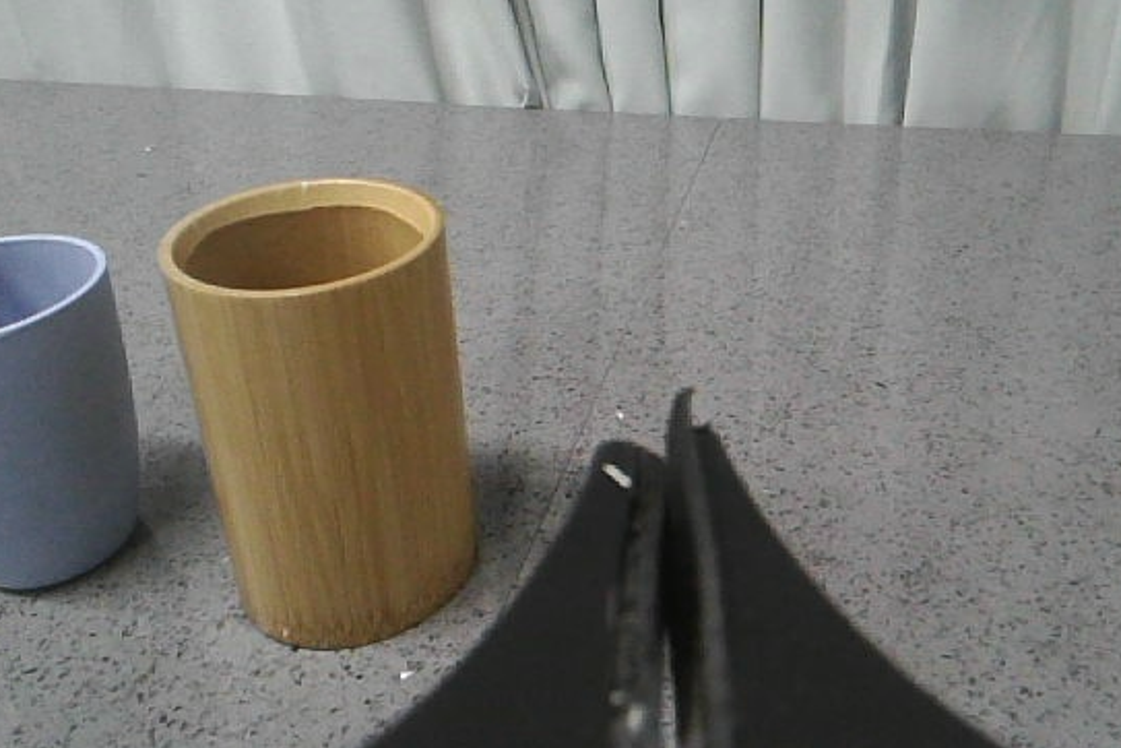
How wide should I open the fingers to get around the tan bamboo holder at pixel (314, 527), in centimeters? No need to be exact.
around 8 cm
